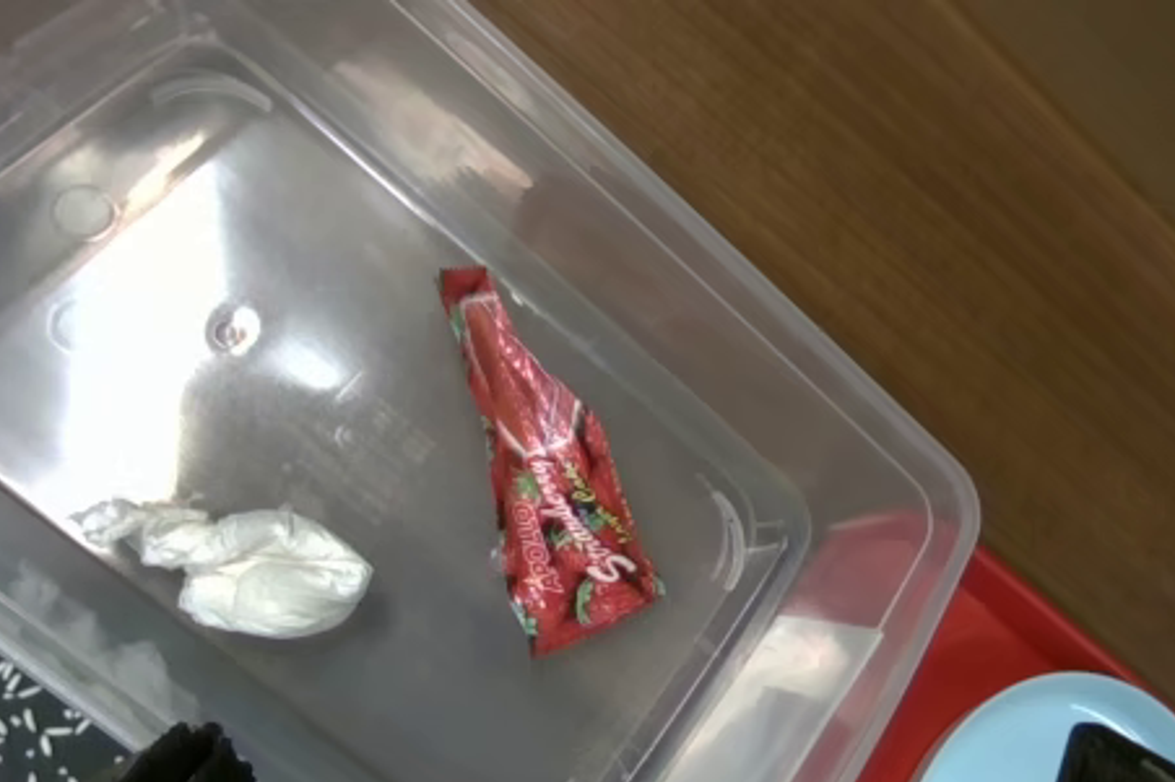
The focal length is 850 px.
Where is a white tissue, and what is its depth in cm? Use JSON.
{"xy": [274, 575], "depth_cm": 24.7}
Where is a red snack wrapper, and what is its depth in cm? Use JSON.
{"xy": [581, 572], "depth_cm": 29.6}
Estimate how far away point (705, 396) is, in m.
0.322
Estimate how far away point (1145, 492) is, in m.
0.410
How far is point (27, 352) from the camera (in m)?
0.265
